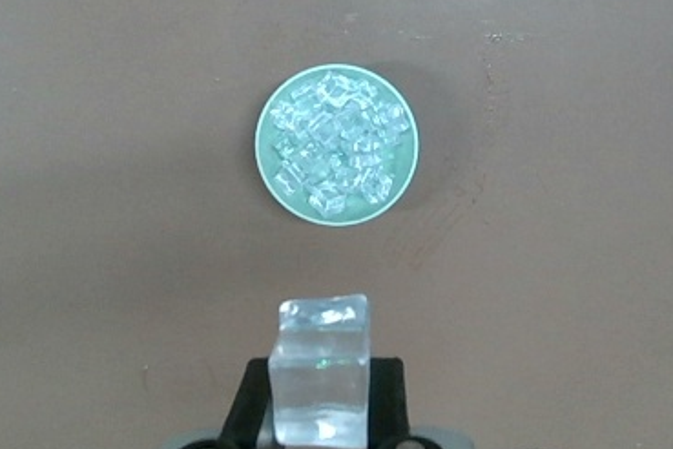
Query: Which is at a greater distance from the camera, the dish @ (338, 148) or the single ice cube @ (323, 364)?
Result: the dish
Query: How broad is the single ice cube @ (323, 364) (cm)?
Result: 2.1cm
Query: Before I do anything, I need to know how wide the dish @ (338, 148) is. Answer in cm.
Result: 13.4cm
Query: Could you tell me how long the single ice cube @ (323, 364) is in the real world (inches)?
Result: 1.2in
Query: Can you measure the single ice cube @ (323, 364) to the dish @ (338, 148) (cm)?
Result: 44.9cm
